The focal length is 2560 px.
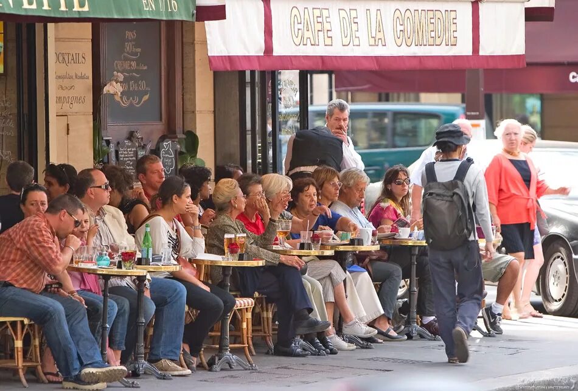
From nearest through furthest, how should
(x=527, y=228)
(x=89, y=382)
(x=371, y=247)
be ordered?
1. (x=89, y=382)
2. (x=371, y=247)
3. (x=527, y=228)

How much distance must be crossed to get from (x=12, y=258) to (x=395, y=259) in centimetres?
618

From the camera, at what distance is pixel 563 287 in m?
24.8

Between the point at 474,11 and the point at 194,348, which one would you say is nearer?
the point at 194,348

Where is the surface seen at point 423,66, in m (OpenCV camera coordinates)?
(1.15, -1.11, 21.95)

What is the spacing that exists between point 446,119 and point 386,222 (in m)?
30.2

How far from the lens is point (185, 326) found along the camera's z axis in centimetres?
1824

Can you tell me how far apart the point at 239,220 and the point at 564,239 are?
6.11 metres

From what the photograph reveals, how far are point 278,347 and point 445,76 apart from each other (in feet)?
74.9

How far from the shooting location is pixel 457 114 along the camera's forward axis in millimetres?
51830

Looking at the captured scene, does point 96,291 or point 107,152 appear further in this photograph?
point 107,152

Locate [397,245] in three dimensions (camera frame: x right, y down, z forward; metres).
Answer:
(0.92, 0.43, 21.70)

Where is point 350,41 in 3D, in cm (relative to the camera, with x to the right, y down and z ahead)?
(50, -125, 2080)

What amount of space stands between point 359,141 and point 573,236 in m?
26.5

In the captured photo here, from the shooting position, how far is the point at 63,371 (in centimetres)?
1614

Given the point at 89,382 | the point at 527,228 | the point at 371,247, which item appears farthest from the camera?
the point at 527,228

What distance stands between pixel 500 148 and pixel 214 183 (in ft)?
12.0

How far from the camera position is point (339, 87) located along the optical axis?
43872 millimetres

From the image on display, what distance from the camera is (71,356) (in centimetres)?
1605

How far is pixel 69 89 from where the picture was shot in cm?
2374

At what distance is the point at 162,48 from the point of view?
25.9 m

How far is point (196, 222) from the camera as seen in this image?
61.6ft

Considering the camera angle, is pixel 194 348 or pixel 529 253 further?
pixel 529 253
